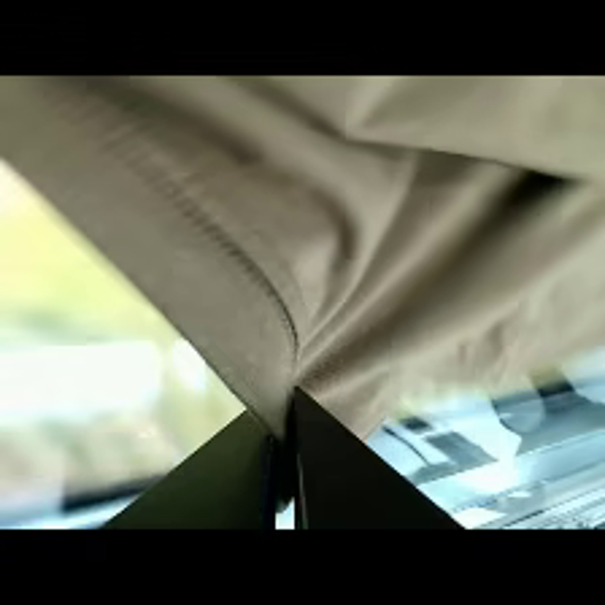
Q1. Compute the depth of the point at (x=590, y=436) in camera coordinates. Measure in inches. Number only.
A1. 17.3

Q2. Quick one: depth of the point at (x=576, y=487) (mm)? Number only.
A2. 489

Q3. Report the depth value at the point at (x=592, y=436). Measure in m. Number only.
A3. 0.440

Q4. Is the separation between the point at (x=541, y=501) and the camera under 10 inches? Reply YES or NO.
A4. NO

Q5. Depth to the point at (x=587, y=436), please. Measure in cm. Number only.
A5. 43.6

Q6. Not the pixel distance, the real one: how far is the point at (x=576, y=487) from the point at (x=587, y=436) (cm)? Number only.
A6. 7.4

